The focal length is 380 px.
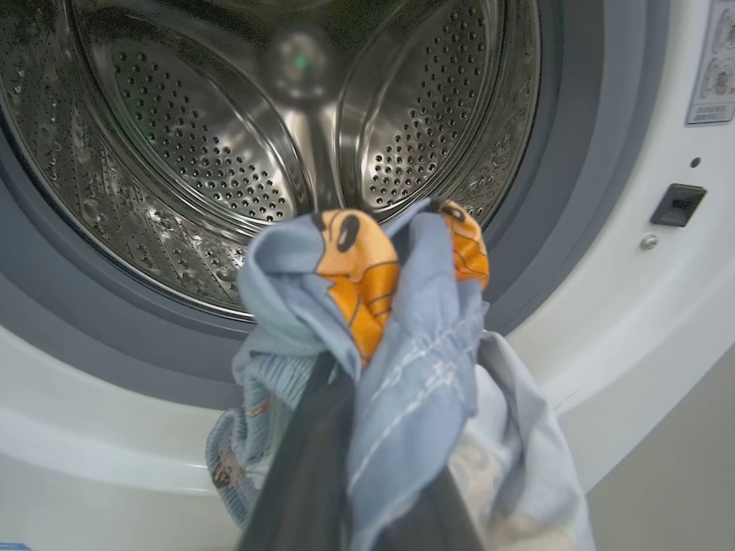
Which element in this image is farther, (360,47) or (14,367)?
(360,47)

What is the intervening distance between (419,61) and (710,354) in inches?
16.65

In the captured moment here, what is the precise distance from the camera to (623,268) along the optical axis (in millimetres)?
211

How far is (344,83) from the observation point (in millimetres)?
458

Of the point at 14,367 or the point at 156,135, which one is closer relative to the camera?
the point at 14,367

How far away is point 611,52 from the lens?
0.141 m

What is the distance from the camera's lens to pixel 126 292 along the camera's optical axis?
10.03 inches

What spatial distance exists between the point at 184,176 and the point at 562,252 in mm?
497

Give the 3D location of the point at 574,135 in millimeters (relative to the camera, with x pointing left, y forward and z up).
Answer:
(-96, 171, 65)

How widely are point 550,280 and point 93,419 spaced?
0.956 ft

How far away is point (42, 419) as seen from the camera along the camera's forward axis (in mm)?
227

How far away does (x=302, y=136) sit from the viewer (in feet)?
1.626

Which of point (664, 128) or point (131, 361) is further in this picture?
point (131, 361)

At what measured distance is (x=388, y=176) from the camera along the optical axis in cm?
55.5

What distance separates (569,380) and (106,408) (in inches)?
11.81

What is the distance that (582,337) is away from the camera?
24.1 centimetres

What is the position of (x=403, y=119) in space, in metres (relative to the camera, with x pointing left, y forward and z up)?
(-0.049, 0.504, 0.213)

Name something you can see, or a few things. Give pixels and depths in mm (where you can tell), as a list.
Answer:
- gasket [570, 192]: 180 mm
- steel drum [224, 154]: 511 mm
- clothes [409, 360]
